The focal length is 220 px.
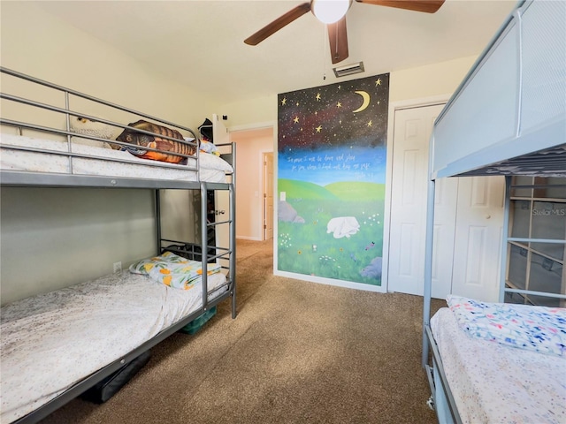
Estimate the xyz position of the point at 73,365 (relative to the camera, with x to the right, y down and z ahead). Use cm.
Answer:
(-94, 69, 100)

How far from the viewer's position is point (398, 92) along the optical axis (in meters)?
2.42

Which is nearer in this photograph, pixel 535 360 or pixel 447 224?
pixel 535 360

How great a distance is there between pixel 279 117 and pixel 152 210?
76.0 inches

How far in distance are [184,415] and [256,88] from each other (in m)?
3.07

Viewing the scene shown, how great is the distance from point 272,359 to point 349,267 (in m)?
1.51

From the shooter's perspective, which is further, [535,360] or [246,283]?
[246,283]

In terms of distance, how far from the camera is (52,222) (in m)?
1.68

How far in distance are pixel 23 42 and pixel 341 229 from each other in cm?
310

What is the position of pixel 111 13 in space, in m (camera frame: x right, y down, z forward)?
(-1.26, -1.46, 1.64)

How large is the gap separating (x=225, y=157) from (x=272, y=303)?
5.28 ft

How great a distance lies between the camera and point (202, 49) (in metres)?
2.02

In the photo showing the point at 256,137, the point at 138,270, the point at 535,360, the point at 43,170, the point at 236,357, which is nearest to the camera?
the point at 535,360

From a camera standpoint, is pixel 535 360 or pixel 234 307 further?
pixel 234 307

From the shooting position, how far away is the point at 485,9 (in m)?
1.54

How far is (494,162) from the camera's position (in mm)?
611

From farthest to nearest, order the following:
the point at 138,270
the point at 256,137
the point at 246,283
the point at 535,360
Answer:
the point at 256,137 → the point at 246,283 → the point at 138,270 → the point at 535,360

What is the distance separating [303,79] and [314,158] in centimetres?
90

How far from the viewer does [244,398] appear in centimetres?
127

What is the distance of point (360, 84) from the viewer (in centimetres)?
252

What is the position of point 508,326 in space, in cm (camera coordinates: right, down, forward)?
(95, 48, 94)

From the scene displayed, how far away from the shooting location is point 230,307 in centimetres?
230

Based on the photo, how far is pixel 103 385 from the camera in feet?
4.04
